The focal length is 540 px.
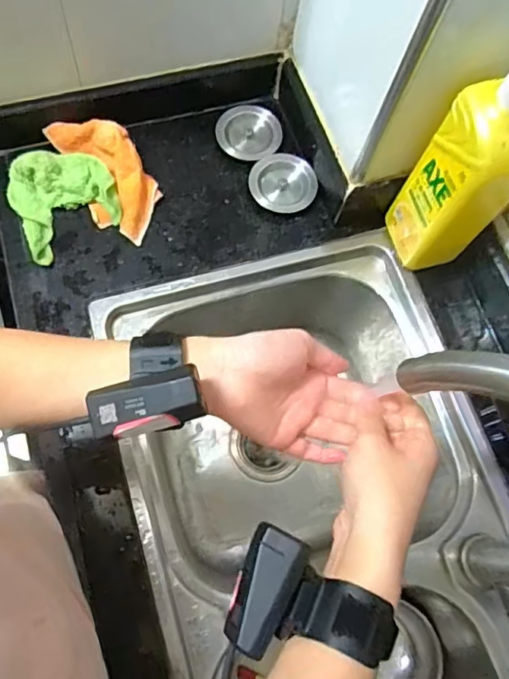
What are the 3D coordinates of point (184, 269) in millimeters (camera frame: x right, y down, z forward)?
(-85, -84, 644)

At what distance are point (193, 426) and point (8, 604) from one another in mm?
501

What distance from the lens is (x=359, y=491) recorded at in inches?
13.48

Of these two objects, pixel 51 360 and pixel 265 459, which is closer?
pixel 51 360

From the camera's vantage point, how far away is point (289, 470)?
30.87 inches

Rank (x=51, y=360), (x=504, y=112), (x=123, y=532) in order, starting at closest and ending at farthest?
1. (x=51, y=360)
2. (x=504, y=112)
3. (x=123, y=532)

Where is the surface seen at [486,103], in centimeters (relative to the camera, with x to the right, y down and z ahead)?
(20.5, -21.0, 50.0)

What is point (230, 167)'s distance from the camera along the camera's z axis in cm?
70.0

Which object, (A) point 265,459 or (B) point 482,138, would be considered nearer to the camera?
(B) point 482,138

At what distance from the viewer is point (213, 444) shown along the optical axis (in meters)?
0.782

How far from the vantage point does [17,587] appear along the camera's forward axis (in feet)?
1.016

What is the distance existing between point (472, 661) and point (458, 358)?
0.717m

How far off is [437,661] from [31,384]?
586 millimetres

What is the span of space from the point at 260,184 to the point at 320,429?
0.385 metres

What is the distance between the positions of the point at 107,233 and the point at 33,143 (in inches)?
6.23

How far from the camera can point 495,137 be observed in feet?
1.625

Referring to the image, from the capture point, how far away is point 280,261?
0.665 meters

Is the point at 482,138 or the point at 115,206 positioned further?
the point at 115,206

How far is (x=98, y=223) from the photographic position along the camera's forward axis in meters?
0.649

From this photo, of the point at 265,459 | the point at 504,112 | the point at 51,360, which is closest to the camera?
the point at 51,360

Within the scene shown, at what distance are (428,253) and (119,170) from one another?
382 mm

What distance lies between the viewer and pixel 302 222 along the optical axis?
0.680 m

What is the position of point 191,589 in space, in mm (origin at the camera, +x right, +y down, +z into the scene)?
(-66, 255, 537)
